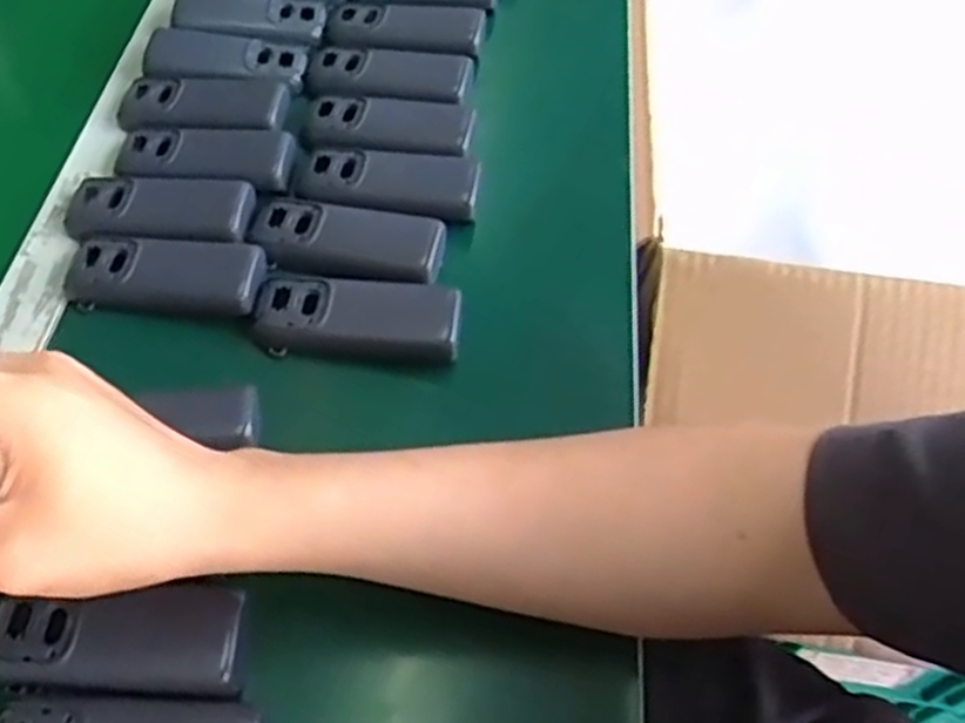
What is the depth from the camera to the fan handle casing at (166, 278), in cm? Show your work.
Edge pixels: (68, 271), (264, 280)
Real size across the view ≈ 10.5 cm
Apparent size = √((264 − 68)² + (280 − 271)²) = 196 px
Focal length ≈ 900 px
Distance from the camera = focal length × real size / apparent size = 900 × 10.5 / 196 = 48.2 cm
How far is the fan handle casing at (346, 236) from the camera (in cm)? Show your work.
Edge pixels: (249, 229), (442, 255)
Real size across the view ≈ 10.7 cm
Apparent size = √((442 − 249)² + (255 − 229)²) = 195 px
Distance from the camera = focal length × real size / apparent size = 900 × 10.7 / 195 = 49.4 cm
